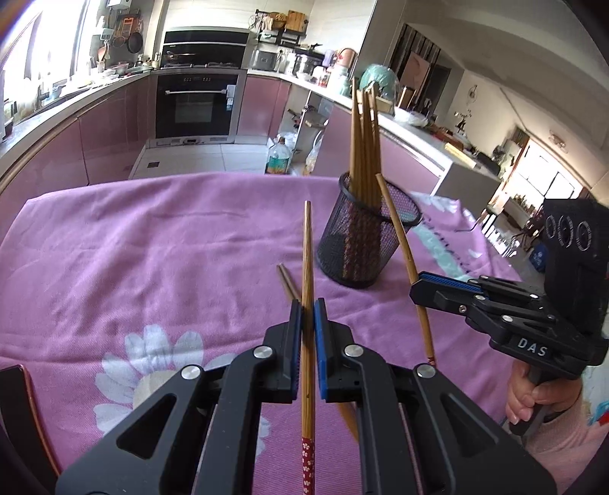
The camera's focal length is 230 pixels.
how far away is the spot at pixel (154, 294) from the camera in this shot
Roughly is fine. Tell me briefly. About 0.17 meters.
how far away is the spot at pixel (298, 83) from the camera in this shot
Roughly is fine. Tell me briefly. About 1.47 meters.
how far away is the spot at pixel (366, 319) from the camera in this shot
Roughly is fine. Tell me briefly. About 0.22 meters.
how far away is the spot at pixel (275, 423) from the camera in this shot
Roughly is fine. Tell me briefly. About 0.13 meters.
